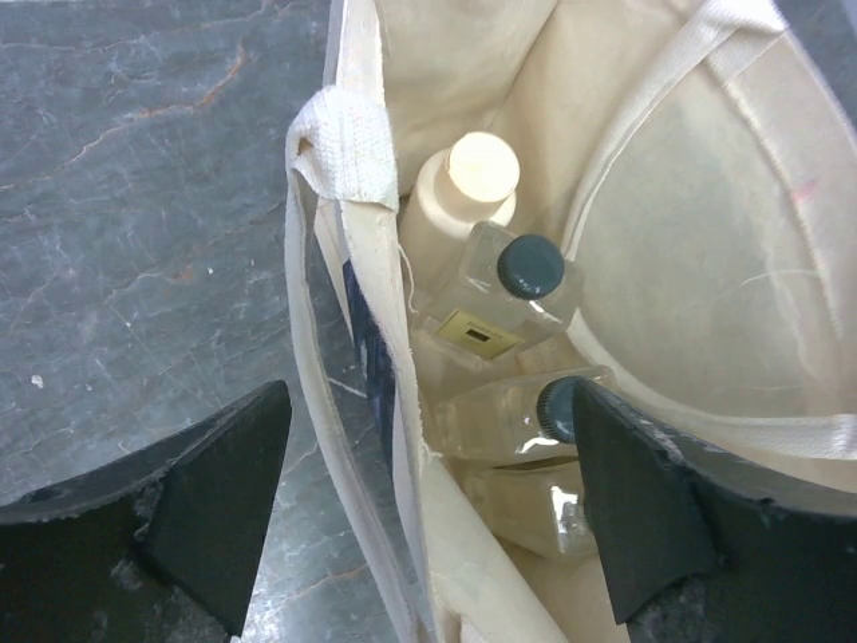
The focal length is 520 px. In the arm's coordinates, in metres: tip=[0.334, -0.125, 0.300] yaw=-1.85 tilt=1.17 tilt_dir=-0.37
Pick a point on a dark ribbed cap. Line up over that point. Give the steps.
Dark ribbed cap: at (530, 267)
Where the gripper would land: (414, 398)
Offset right in the picture ≈ 0.078 m
Offset up in the picture ≈ 0.083 m
Picture right, in the arm's axes = (cos(yaw), sin(yaw)) = (cos(-1.85), sin(-1.85)) = (-0.276, -0.961)
Picture up, in the arm's axes = (-sin(yaw), cos(yaw)) = (0.961, -0.276)
Move = offset right × picture right + offset up × picture up = 0.078 × (-0.276, -0.961) + 0.083 × (0.961, -0.276) = (0.058, -0.098) m
Target = tip + move = (0.334, -0.125) + (0.058, -0.098) = (0.392, -0.223) m
Distance to move = √(0.058² + (-0.098)²) = 0.114 m
Lined up already (within 0.02 m)? 0.114 ≥ 0.02, so no
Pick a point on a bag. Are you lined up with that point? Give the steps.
Bag: at (679, 137)
Where the gripper would land: (414, 398)
Offset right in the picture ≈ 0.134 m
Offset up in the picture ≈ 0.131 m
Picture right, in the arm's axes = (cos(yaw), sin(yaw)) = (cos(-1.85), sin(-1.85)) = (-0.276, -0.961)
Picture up, in the arm's axes = (-sin(yaw), cos(yaw)) = (0.961, -0.276)
Move = offset right × picture right + offset up × picture up = 0.134 × (-0.276, -0.961) + 0.131 × (0.961, -0.276) = (0.089, -0.165) m
Target = tip + move = (0.334, -0.125) + (0.089, -0.165) = (0.423, -0.290) m
Distance to move = √(0.089² + (-0.165)²) = 0.187 m
Lined up (within 0.02 m)? 0.187 ≥ 0.02, so no
